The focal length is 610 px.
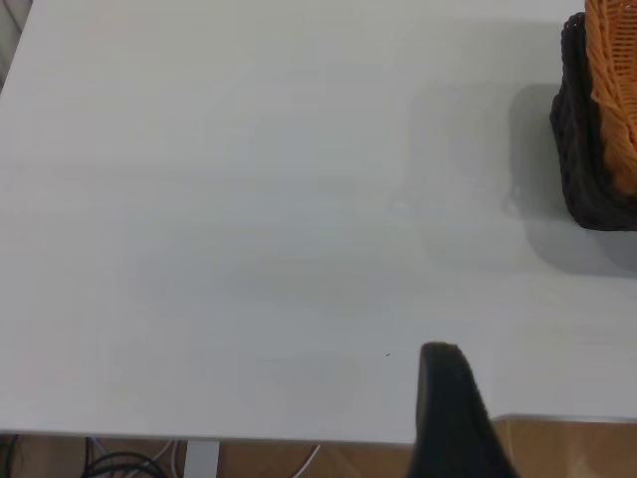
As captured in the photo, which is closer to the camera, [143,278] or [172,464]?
[143,278]

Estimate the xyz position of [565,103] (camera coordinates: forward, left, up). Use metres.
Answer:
(0.542, -0.212, 0.126)

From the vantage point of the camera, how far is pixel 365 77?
24.13 inches

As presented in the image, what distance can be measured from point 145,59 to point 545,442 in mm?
1103

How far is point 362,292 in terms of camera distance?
1.673 feet

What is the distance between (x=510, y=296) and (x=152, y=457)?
1062 millimetres

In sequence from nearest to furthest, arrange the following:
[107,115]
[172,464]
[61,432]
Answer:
[61,432], [107,115], [172,464]

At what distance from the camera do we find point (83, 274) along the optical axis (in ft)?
1.652

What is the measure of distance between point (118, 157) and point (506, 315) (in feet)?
1.203

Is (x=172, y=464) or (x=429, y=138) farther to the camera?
(x=172, y=464)

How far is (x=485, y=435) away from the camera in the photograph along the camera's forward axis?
0.091 meters

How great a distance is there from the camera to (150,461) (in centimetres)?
132.8

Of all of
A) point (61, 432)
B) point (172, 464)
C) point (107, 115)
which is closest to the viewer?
point (61, 432)

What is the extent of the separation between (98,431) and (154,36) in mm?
388

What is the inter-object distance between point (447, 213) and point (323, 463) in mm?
929

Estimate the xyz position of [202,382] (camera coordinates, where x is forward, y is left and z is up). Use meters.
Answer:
(0.469, 0.094, -0.105)

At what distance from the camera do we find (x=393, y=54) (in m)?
0.628

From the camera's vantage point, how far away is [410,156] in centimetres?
57.3

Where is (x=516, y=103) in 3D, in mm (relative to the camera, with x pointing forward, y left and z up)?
(608, -189, 142)

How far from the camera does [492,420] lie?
468 millimetres

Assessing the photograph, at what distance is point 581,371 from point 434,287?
13.2 cm

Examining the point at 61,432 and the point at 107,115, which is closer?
the point at 61,432

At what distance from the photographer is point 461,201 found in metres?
0.554
